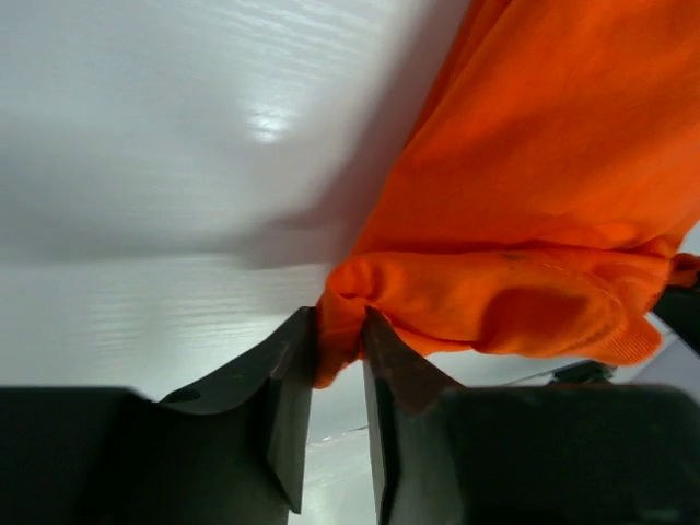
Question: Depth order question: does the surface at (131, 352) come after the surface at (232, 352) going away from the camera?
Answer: Nope.

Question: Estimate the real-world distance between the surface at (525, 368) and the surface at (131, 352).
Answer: ~373 millimeters.

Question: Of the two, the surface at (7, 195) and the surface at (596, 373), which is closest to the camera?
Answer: The surface at (7, 195).

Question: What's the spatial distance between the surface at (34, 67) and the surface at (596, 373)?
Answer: ~612 millimeters.

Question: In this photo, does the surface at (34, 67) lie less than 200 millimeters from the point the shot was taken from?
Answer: Yep.

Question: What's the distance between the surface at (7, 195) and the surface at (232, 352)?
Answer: ~103 millimeters.

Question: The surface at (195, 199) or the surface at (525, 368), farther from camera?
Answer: The surface at (525, 368).

